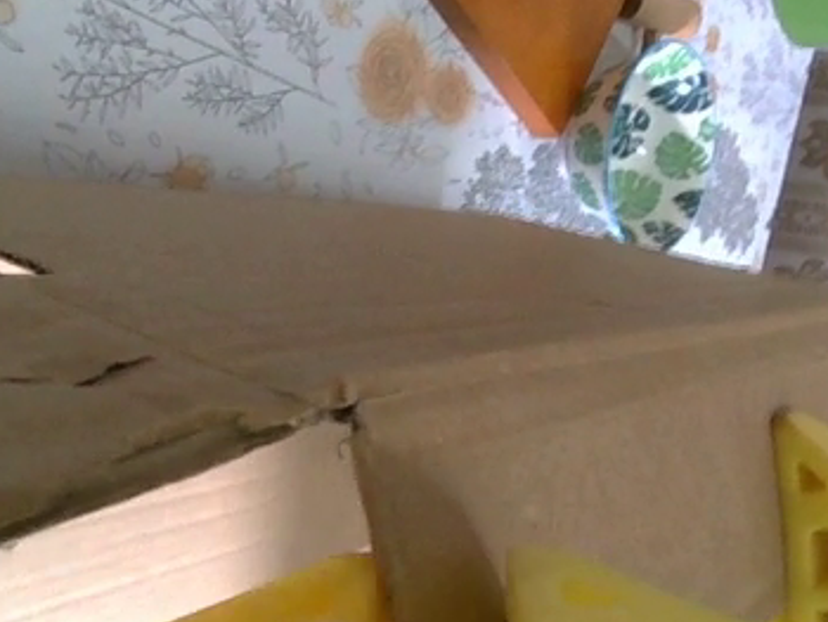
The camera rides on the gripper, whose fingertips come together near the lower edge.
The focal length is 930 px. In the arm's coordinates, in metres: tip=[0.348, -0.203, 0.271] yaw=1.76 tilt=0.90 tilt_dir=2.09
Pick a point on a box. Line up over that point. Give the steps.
Box: at (535, 379)
Spot straight below the gripper: (449, 594)
Gap right in the picture ≈ 0.027 m
Gap up in the picture ≈ 0.013 m
Picture right, in the arm's axes = (cos(yaw), sin(yaw)) = (cos(1.76), sin(1.76)) = (-0.188, 0.982)
Picture up, in the arm's axes = (-sin(yaw), cos(yaw)) = (-0.982, -0.188)
Move = gap right * picture right + gap up * picture up = 0.027 * (-0.188, 0.982) + 0.013 * (-0.982, -0.188) = (-0.018, 0.024) m
Target = tip + move = (0.348, -0.203) + (-0.018, 0.024) = (0.330, -0.179) m
Length of the move = sqrt((-0.018)^2 + 0.024^2) = 0.030 m
Already lined up (within 0.02 m)? 0.030 >= 0.02, so no
